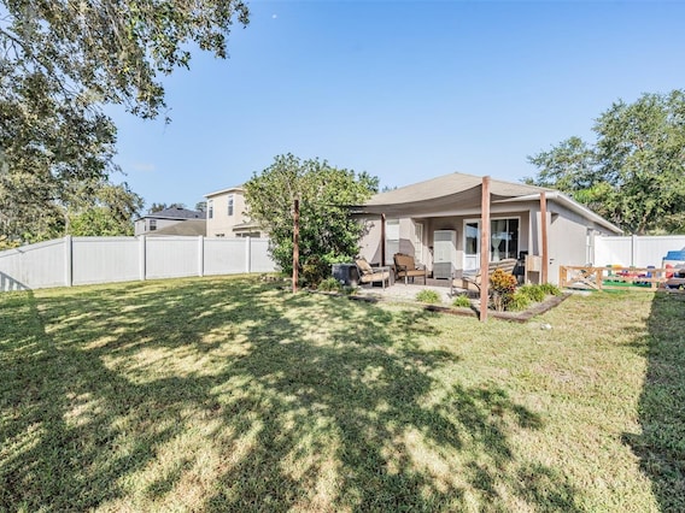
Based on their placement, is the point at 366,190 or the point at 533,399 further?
the point at 366,190

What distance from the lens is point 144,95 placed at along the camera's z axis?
5.69 meters

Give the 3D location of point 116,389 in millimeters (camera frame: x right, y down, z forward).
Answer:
(-2346, 1382, 3635)

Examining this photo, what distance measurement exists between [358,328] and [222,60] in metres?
5.36

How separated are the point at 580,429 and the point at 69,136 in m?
8.90

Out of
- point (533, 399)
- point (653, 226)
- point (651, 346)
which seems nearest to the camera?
point (533, 399)

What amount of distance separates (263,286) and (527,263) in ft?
26.8

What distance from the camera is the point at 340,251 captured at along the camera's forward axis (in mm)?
11946

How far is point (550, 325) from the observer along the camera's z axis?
20.4 feet

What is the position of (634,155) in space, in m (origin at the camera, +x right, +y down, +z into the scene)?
(17.49, -6.02, 21.40)

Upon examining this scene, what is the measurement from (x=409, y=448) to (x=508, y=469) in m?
0.67

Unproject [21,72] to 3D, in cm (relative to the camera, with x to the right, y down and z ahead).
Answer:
(-537, -307, 583)

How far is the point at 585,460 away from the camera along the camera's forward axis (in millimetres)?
2526

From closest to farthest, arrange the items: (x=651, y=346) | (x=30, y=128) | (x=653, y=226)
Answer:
(x=651, y=346)
(x=30, y=128)
(x=653, y=226)

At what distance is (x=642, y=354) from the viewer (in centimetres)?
473

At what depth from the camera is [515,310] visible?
7273 mm

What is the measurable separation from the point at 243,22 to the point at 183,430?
6.34 m

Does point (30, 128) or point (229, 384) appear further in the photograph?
point (30, 128)

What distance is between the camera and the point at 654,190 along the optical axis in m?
20.1

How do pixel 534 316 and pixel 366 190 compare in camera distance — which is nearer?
pixel 534 316

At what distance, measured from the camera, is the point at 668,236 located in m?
14.5

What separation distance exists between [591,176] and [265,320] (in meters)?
28.3

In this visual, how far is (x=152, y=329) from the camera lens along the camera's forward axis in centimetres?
608
